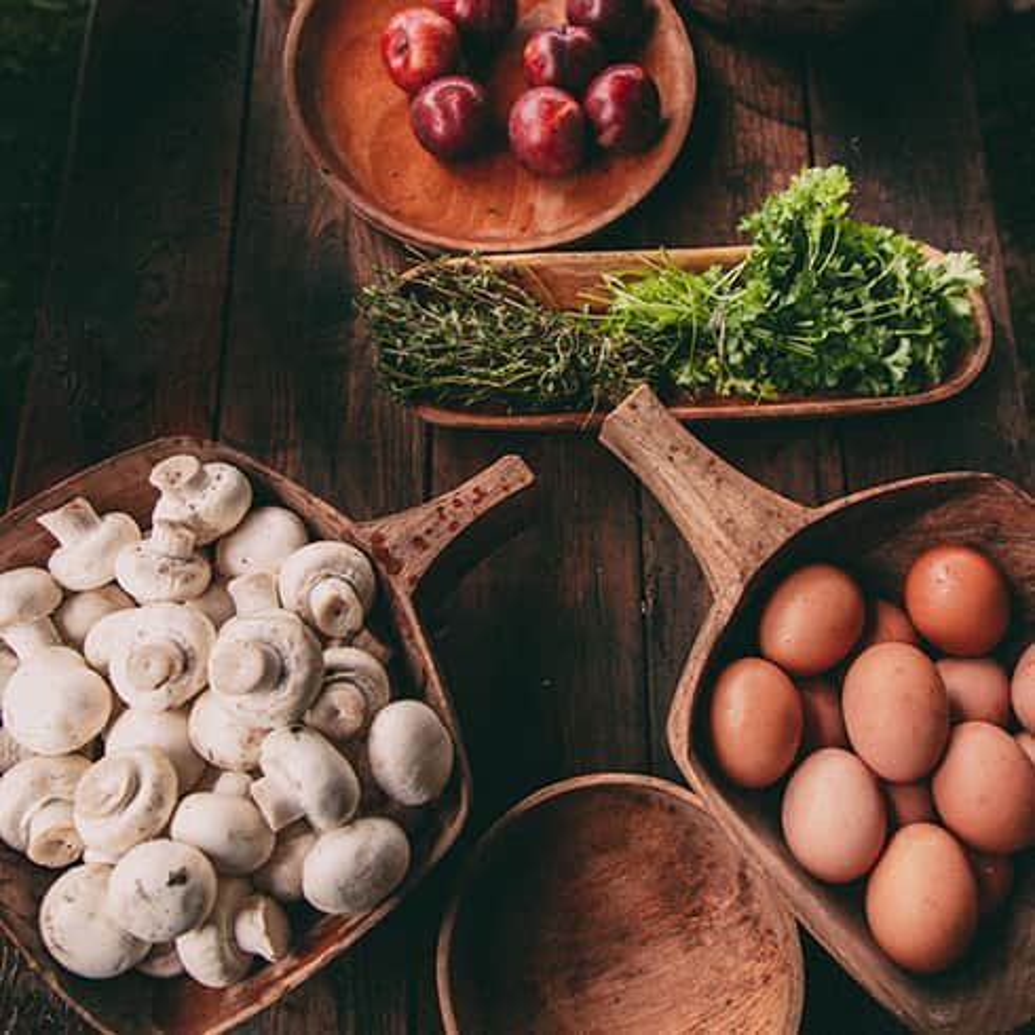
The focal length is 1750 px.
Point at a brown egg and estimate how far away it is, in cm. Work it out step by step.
Position in the image: (924, 898)
Opposite edges: (921, 824), (924, 972)
Size in the image = √((924 − 921)² + (972 − 824)²) = 148 px
Actual size ≈ 5.6 cm
Distance from the camera = focal length × actual size ÷ size in the image = 1750 × 5.6 ÷ 148 = 66.2 cm
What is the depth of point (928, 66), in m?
0.847
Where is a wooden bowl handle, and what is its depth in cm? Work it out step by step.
Position in the image: (702, 493)
Opposite edges: (617, 408), (765, 558)
Size in the image = √((765 − 617)² + (558 − 408)²) = 211 px
Actual size ≈ 8.4 cm
Distance from the camera = focal length × actual size ÷ size in the image = 1750 × 8.4 ÷ 211 = 69.7 cm
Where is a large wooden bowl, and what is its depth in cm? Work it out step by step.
Position in the image: (586, 279)
Opposite edges: (417, 406), (983, 368)
Size in the image = √((983 − 417)² + (406 − 368)²) = 567 px
Actual size ≈ 25.6 cm
Distance from the camera = focal length × actual size ÷ size in the image = 1750 × 25.6 ÷ 567 = 79.0 cm
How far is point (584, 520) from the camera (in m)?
0.790
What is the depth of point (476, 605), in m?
0.779
